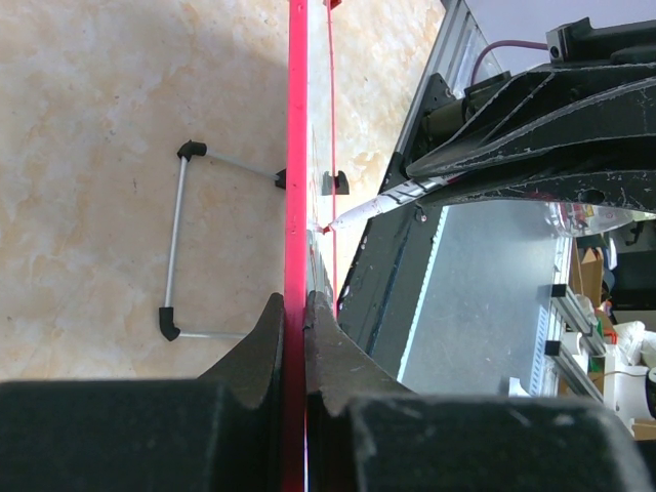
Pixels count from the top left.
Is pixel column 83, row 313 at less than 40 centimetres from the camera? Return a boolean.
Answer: true
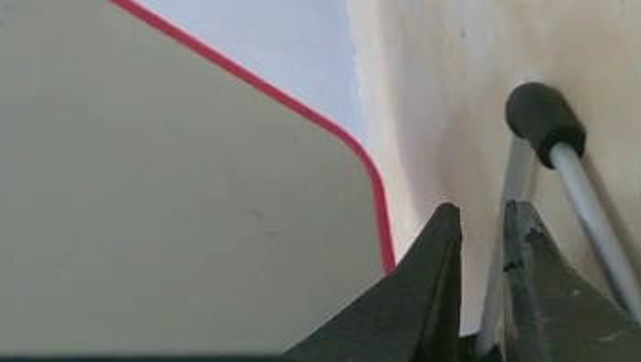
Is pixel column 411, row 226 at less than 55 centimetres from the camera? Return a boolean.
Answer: true
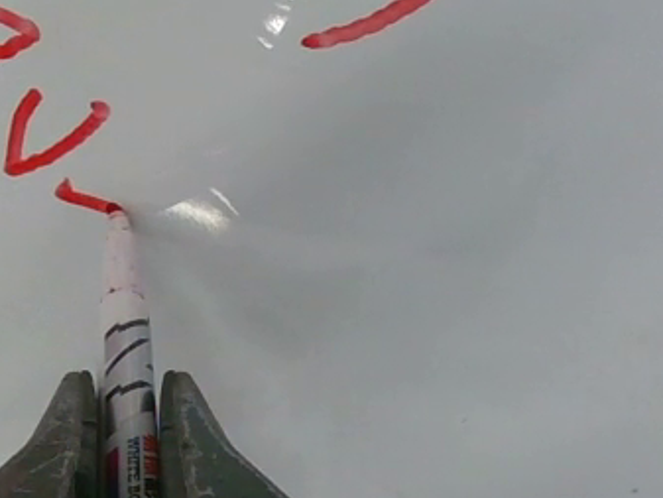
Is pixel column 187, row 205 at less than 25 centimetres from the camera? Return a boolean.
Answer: true
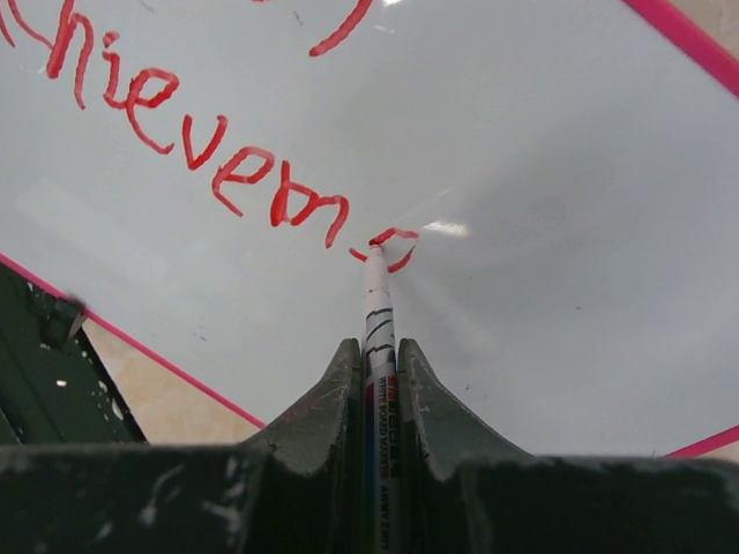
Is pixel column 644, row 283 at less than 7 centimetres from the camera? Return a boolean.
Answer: false
